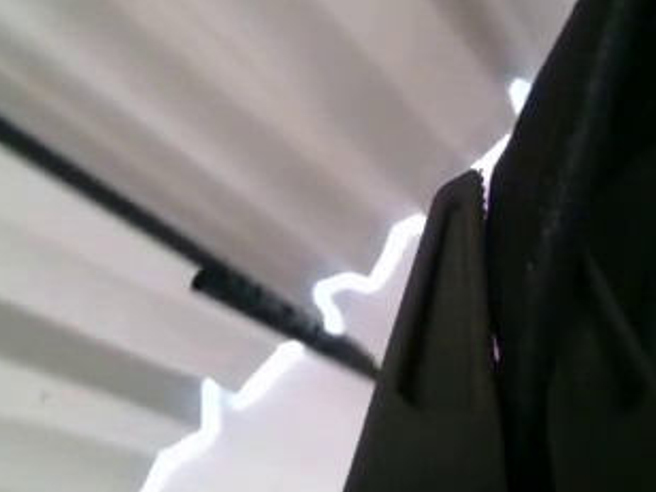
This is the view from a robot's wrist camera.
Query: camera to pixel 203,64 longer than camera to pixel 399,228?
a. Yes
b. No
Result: b.
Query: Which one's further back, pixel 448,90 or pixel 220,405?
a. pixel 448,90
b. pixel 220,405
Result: b.
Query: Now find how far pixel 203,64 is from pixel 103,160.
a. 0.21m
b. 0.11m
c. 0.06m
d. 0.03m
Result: a.
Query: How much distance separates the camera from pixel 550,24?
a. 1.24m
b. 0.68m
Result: a.
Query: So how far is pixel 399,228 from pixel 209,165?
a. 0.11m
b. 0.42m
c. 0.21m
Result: b.
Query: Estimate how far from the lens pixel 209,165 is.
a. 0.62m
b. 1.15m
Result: b.
